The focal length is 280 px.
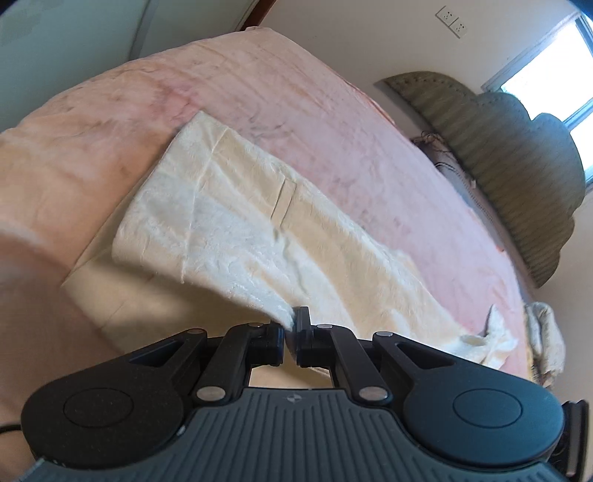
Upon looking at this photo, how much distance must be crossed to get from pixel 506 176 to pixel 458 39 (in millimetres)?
867

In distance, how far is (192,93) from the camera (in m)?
0.27

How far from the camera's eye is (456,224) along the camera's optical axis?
2.072 feet

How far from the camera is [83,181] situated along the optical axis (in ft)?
0.53

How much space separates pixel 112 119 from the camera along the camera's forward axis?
0.19m

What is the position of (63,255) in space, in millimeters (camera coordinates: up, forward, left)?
(-4, 137, 154)

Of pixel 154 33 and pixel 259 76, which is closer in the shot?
pixel 259 76

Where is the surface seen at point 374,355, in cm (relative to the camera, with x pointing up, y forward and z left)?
(-3.7, 9.0, -2.9)

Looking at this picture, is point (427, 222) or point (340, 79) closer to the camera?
point (427, 222)

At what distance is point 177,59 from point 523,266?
2337 mm

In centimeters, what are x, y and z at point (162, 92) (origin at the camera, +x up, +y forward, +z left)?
(17.2, 24.1, 14.4)

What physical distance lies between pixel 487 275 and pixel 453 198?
246mm

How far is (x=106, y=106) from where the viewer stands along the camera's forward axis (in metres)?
0.19

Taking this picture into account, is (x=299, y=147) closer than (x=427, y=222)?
Yes

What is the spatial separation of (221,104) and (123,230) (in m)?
0.23

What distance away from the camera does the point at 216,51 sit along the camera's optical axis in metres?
0.34

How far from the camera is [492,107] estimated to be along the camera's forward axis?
1058mm

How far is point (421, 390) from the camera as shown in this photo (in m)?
0.06

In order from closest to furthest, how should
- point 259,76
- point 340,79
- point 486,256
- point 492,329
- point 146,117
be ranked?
point 146,117 → point 259,76 → point 492,329 → point 340,79 → point 486,256

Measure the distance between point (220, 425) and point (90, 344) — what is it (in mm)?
138

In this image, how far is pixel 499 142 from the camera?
1170 millimetres

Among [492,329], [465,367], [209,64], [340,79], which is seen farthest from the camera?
[340,79]

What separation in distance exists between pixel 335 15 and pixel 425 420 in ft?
5.24
